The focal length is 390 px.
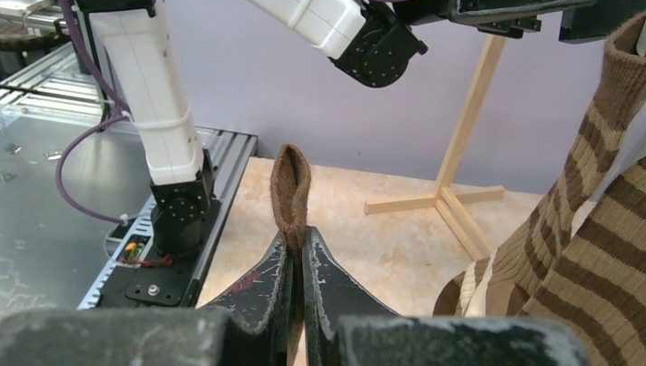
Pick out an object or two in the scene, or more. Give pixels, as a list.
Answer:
- plain brown sock (291, 188)

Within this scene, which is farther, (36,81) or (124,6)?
(36,81)

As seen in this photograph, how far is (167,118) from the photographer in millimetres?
405

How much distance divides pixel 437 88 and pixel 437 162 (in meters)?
0.162

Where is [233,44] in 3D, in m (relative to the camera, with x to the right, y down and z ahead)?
(-0.159, -0.246, 0.691)

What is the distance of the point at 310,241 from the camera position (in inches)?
5.03

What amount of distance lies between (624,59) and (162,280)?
51.1cm

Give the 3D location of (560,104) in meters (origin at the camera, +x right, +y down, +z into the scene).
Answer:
(0.423, -0.140, 0.707)

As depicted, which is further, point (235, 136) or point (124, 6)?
point (235, 136)

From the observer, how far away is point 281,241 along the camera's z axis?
0.411 ft

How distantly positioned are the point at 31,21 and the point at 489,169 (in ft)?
4.312

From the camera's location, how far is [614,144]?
160mm

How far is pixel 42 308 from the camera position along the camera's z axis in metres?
0.457

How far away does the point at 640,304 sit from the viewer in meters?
0.179

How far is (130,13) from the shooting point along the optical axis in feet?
1.076

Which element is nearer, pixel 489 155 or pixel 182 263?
pixel 182 263

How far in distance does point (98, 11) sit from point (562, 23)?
37.8cm

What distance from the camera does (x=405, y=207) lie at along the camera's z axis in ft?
2.233
